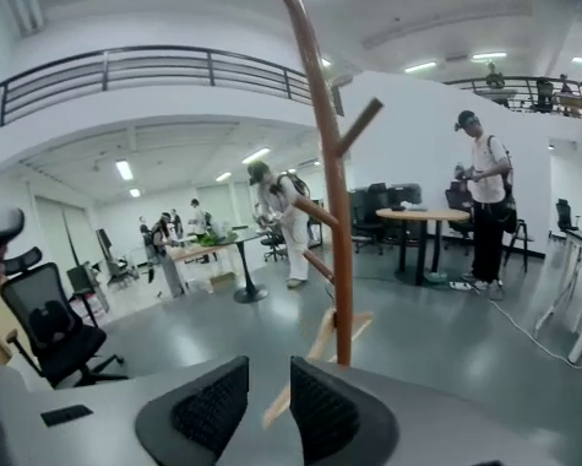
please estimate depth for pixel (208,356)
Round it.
1.2 m
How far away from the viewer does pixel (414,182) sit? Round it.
3.5 m
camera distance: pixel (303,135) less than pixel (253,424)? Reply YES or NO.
NO
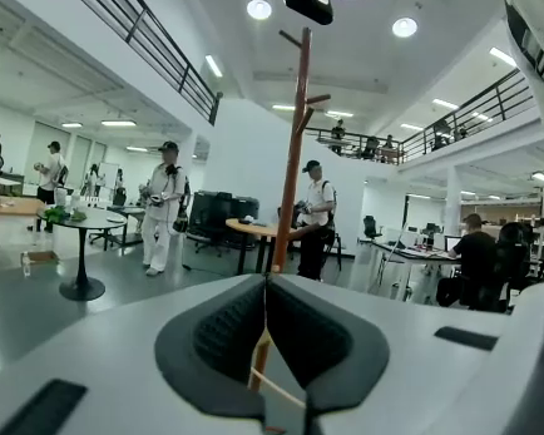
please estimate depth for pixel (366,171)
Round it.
4.5 m
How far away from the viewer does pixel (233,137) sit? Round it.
4.8 m
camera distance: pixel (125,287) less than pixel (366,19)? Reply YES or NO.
YES
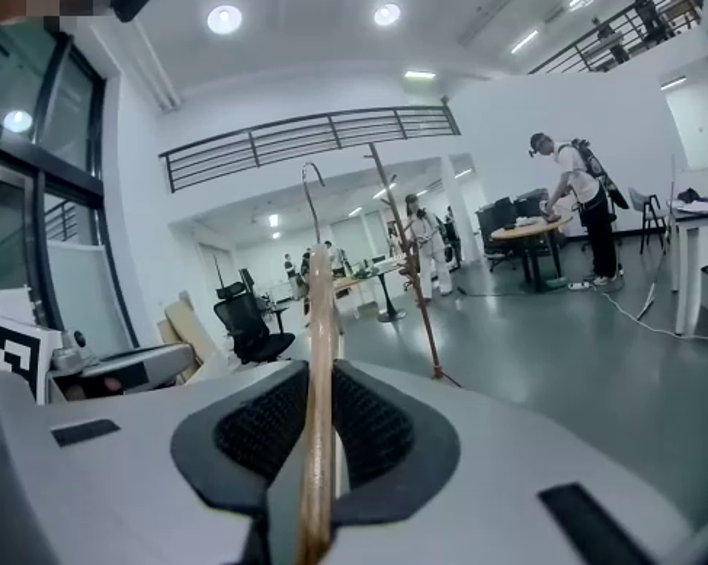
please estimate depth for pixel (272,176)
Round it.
3.2 m
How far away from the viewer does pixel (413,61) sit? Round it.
4.1 m
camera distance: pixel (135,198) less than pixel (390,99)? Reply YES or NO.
YES
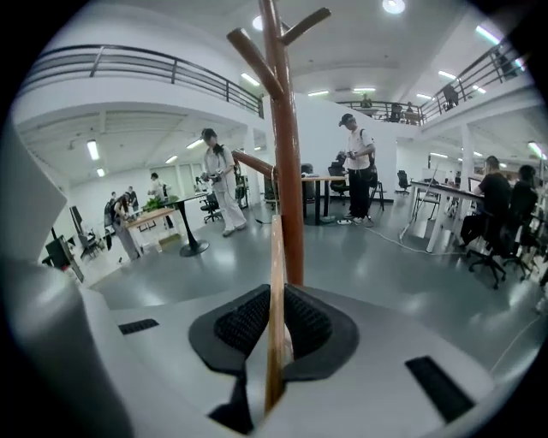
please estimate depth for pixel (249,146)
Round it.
3.6 m
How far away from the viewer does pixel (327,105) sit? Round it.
3.0 m
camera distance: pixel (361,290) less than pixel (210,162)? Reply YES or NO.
YES
